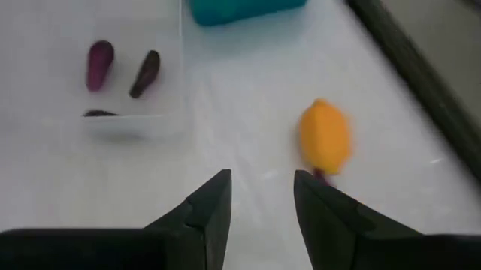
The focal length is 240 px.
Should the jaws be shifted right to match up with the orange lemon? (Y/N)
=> Y
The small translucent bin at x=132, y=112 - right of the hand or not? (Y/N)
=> N
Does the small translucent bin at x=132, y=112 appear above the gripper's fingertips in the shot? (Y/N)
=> Y.
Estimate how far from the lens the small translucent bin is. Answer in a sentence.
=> The small translucent bin has a depth from the camera of 10.7 inches.
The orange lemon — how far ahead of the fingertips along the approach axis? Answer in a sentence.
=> The axial distance from the jaws to the orange lemon is 5.0 inches.
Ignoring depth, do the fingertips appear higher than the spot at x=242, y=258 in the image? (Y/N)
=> Y.
